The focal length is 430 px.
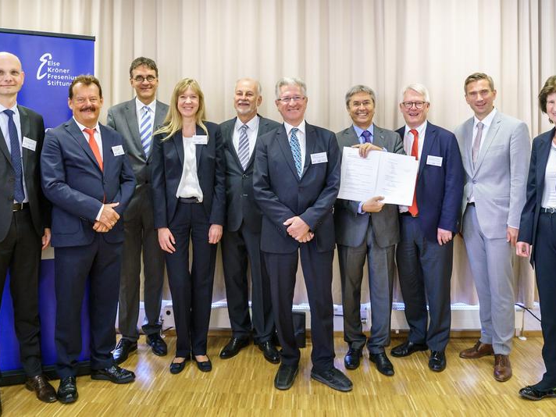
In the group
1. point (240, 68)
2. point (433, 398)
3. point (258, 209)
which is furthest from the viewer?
point (240, 68)

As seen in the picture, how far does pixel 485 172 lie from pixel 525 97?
3.64ft

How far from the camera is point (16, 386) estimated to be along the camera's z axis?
2808mm

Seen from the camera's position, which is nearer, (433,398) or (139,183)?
(433,398)

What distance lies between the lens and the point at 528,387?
104 inches

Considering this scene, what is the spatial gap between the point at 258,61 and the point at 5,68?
6.38 feet

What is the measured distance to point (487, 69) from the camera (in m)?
3.61

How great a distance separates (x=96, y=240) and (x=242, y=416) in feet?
4.54

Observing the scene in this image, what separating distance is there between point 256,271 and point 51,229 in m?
1.41

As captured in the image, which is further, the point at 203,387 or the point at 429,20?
the point at 429,20

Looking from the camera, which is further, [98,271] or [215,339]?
[215,339]

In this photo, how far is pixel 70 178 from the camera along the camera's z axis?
268cm

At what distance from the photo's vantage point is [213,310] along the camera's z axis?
3.69 meters

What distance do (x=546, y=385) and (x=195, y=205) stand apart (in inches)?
96.3

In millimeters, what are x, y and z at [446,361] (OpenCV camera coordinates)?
(1225, 1117, 3138)

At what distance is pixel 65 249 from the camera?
8.76 ft

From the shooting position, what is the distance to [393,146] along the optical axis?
3067 mm

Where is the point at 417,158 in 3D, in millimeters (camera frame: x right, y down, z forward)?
(1007, -358, 3115)

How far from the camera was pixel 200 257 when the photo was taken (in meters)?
2.95

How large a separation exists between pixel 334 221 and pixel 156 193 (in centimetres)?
126

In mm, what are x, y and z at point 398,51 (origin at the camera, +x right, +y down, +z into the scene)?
(1046, -1365, 3740)

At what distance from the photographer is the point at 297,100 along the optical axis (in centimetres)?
270

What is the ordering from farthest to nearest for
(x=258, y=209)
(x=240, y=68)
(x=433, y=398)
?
(x=240, y=68) → (x=258, y=209) → (x=433, y=398)
